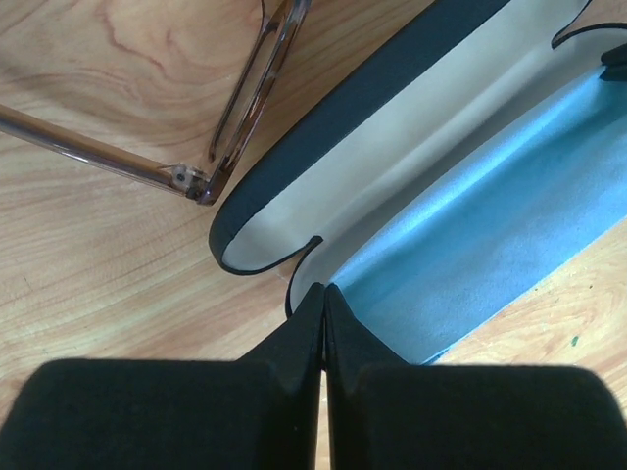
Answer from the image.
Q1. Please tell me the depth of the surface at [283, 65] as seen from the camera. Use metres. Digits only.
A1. 0.141

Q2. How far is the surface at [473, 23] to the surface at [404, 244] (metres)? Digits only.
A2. 0.069

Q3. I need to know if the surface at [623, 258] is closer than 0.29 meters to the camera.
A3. yes

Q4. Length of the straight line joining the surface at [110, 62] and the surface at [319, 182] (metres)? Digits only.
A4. 0.074

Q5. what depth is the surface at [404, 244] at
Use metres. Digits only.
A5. 0.143

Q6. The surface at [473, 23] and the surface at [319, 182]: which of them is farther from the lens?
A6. surface at [319, 182]

